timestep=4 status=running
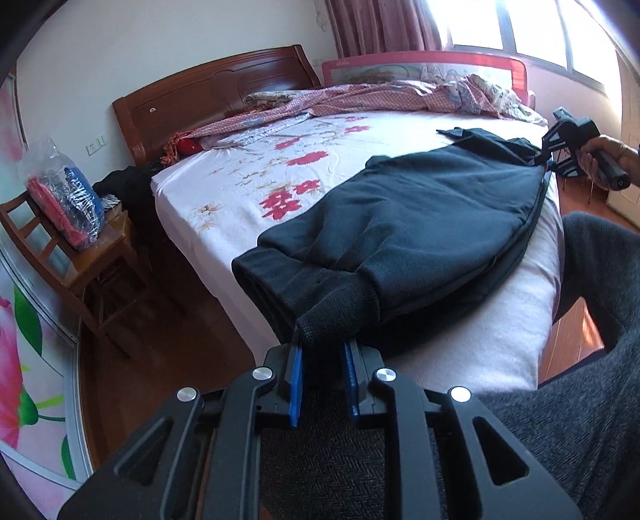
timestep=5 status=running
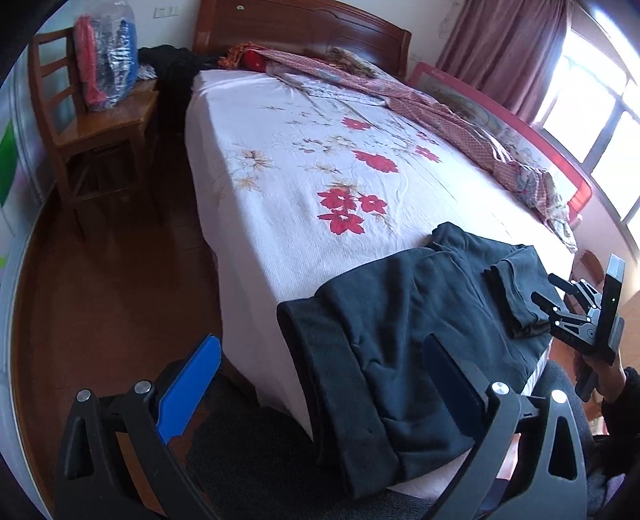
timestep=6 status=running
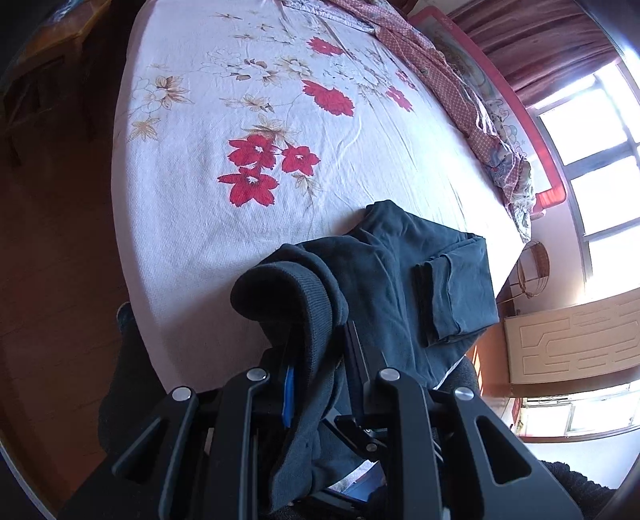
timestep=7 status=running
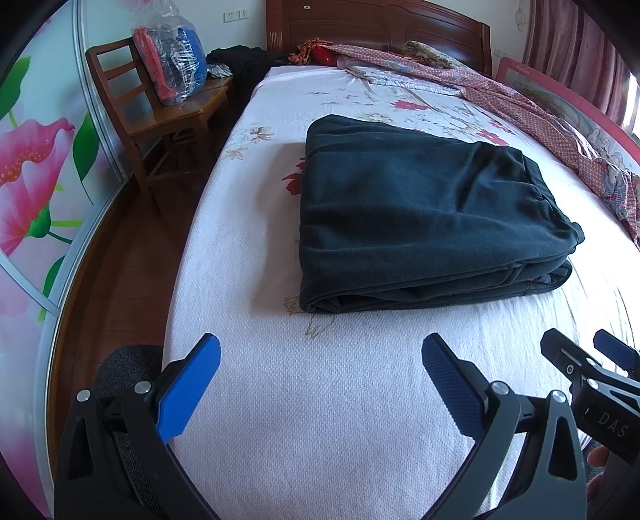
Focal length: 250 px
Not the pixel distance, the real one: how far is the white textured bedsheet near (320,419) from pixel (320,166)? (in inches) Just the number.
7.9
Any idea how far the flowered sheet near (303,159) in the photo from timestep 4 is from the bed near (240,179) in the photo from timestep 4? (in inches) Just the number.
6.0
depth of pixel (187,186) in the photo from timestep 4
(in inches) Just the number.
24.8
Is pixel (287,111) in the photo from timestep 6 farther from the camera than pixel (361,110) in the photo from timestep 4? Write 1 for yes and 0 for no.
0
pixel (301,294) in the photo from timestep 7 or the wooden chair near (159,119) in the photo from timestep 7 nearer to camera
pixel (301,294) in the photo from timestep 7
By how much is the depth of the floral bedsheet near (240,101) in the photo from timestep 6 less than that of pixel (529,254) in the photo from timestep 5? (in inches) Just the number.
5.5
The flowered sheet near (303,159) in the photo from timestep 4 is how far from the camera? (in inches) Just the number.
21.1
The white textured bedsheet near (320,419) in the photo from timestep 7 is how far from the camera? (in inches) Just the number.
5.0
